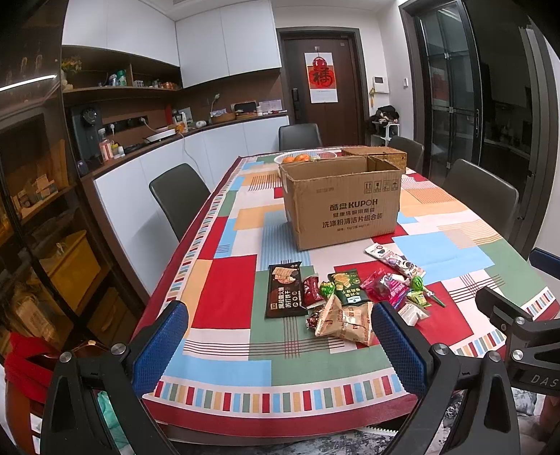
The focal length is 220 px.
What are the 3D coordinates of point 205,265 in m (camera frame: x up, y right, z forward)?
(-0.081, -0.162, 0.458)

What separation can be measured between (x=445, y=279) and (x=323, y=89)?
2660 millimetres

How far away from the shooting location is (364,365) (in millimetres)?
230

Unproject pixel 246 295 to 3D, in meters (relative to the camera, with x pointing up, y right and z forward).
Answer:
(-0.118, -0.059, 0.372)

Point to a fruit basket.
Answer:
(305,158)

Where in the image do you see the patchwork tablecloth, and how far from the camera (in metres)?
[228, 355], 0.269 metres

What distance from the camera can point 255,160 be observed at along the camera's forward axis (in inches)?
50.89

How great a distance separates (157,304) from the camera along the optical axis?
36.6 centimetres

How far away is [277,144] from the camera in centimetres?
218.9

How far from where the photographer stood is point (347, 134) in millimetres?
2583

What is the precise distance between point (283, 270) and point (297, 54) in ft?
8.96

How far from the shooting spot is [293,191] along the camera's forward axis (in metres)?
0.40

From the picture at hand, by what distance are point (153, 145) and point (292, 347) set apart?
58.43 inches

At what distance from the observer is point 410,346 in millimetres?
67

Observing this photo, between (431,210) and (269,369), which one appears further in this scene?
(431,210)

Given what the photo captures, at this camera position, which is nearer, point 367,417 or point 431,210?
point 367,417

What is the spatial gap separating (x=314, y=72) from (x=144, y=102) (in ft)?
6.26

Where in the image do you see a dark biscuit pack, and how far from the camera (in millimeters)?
[285, 291], 350 millimeters

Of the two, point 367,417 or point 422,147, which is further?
point 422,147

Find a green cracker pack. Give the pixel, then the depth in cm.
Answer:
(347,287), 34.2 cm

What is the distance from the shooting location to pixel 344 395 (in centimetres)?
19.9

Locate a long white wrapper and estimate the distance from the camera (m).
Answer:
[395,260], 0.379 m

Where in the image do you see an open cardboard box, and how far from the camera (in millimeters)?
(342,205), 415 millimeters
